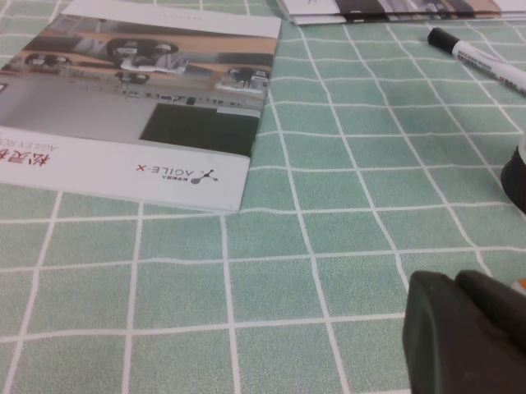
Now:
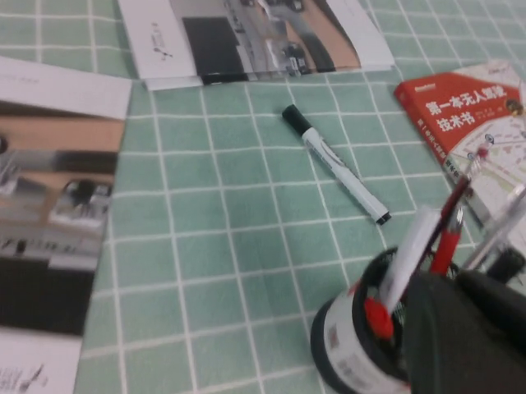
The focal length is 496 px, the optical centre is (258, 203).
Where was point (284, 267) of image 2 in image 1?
[456, 132]
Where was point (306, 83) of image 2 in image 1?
[447, 25]
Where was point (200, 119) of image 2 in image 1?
[347, 43]
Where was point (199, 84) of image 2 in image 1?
[342, 20]
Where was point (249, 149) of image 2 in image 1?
[399, 59]
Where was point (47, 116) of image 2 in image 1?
[211, 35]
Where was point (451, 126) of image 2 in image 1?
out of view
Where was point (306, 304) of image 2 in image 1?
[490, 159]
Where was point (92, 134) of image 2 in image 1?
[250, 45]
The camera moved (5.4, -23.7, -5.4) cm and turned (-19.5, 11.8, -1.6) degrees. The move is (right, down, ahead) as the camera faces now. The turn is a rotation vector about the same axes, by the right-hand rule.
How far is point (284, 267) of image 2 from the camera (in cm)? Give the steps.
In image 1: (456, 132)
Lens distortion: small
With the camera's turn undone = (456, 132) rotated by (19.5, -11.8, 1.6) degrees = (364, -42)
Parallax in y = -42 − 267 = -309 px
Pixels from centre = -42 − 203 = -245 px
Depth = (focal length × move down − pixels from centre × move ahead) / parallax = (496 × (-23.7) − (-245) × (-5.4)) / (-309) = (-11755.2 − 1323) / (-309) = -13078.2 / (-309) = 42.3 cm
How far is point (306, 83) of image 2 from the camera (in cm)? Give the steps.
In image 1: (447, 25)
Lens distortion: small
With the camera's turn undone = (447, 25) rotated by (19.5, -11.8, 1.6) degrees = (370, -177)
Parallax in y = -177 − 83 = -260 px
Pixels from centre = -177 − 203 = -380 px
Depth = (focal length × move down − pixels from centre × move ahead) / parallax = (496 × (-23.7) − (-380) × (-5.4)) / (-260) = (-11755.2 − 2052) / (-260) = -13807.2 / (-260) = 53.1 cm
